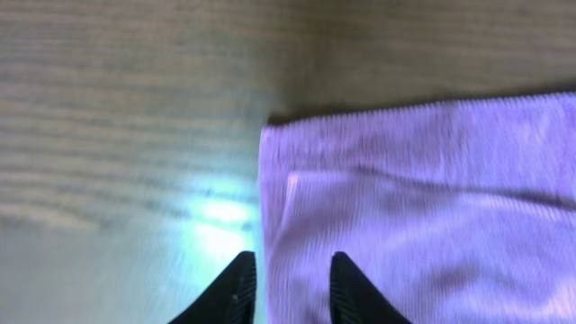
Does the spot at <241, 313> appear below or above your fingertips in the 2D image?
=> below
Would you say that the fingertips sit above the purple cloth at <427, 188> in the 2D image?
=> no
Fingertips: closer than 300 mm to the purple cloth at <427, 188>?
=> yes
